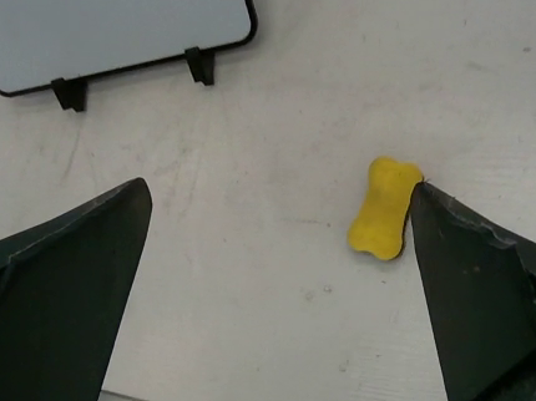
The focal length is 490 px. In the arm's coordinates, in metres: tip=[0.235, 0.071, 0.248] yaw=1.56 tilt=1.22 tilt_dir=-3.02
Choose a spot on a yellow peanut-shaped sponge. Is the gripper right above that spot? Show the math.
Yellow peanut-shaped sponge: at (378, 227)
Spot straight below the gripper: (390, 251)
Error right in the picture ~ -0.008 m
Error up in the picture ~ 0.018 m
Picture right, in the arm's axes = (cos(yaw), sin(yaw)) = (cos(1.56), sin(1.56)) = (0.011, 1.000)
Picture up, in the arm's axes = (-sin(yaw), cos(yaw)) = (-1.000, 0.011)
Move = error right * picture right + error up * picture up = -0.008 * (0.011, 1.000) + 0.018 * (-1.000, 0.011) = (-0.018, -0.008) m
New position = tip + move = (0.235, 0.071) + (-0.018, -0.008) = (0.217, 0.063) m
Distance to move = sqrt((-0.018)**2 + (-0.008)**2) = 0.01970 m
Lined up (within 0.02 m)? 0.01970 < 0.02, so yes
